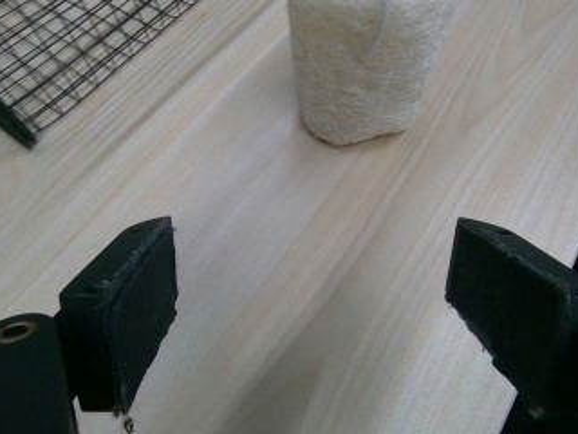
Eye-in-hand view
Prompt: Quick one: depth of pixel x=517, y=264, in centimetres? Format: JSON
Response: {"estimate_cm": 7.8}

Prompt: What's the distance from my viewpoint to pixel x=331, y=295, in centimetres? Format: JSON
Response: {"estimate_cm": 16.9}

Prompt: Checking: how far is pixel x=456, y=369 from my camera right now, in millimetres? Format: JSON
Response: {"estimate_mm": 156}

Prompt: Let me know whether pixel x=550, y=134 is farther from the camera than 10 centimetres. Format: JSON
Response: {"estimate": true}

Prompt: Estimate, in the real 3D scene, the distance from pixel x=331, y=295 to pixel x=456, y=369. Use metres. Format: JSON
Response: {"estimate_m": 0.056}

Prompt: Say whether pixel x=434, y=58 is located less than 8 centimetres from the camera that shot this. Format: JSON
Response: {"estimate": false}

